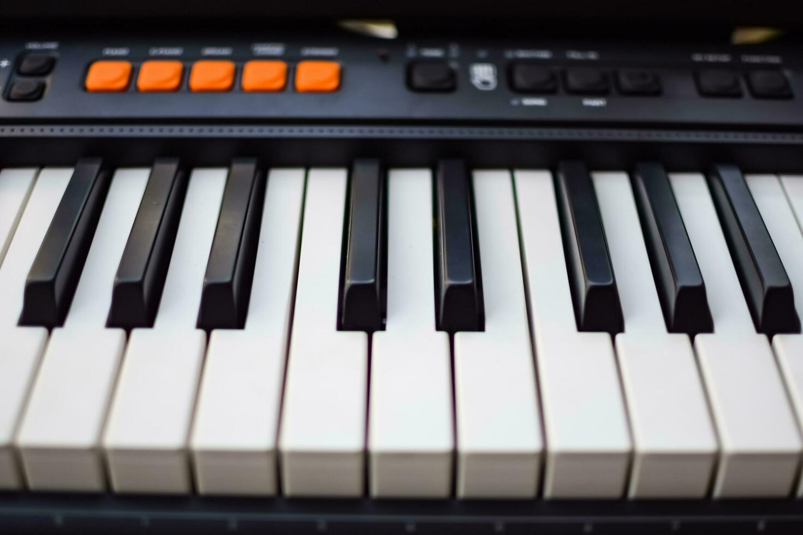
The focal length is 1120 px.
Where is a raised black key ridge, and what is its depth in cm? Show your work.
Location: (670, 253)
Edges: (644, 163), (694, 333)
Size in the image = √((694 - 644)² + (333 - 163)²) = 177 px
Real size ≈ 5.6 cm
Depth = focal length × real size / size in the image = 1120 × 5.6 / 177 = 35.4 cm
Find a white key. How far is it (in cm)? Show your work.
Location: (322, 359)
Edges: (322, 168), (322, 494)
Size in the image = 494 - 168 = 326 px
Real size ≈ 9.5 cm
Depth = focal length × real size / size in the image = 1120 × 9.5 / 326 = 32.6 cm
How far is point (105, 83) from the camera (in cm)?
38.5
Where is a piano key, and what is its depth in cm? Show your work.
Location: (250, 359)
Edges: (224, 492), (291, 168)
Size in the image = √((291 - 224)² + (492 - 168)²) = 331 px
Real size ≈ 9.6 cm
Depth = focal length × real size / size in the image = 1120 × 9.6 / 331 = 32.5 cm
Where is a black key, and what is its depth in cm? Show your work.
Location: (456, 253)
Edges: (451, 160), (461, 330)
Size in the image = √((461 - 451)² + (330 - 160)²) = 170 px
Real size ≈ 5.3 cm
Depth = focal length × real size / size in the image = 1120 × 5.3 / 170 = 34.9 cm
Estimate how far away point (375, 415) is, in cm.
31.8
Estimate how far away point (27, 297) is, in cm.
33.9
